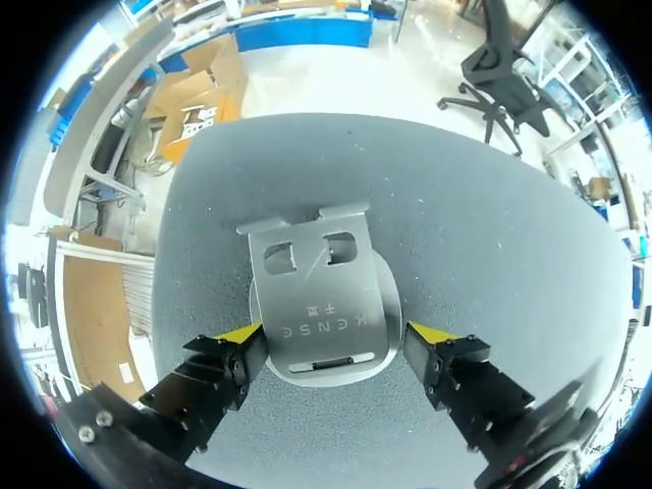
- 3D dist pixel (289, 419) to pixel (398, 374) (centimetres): 8
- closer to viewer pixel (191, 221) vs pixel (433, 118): pixel (191, 221)
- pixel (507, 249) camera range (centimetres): 13
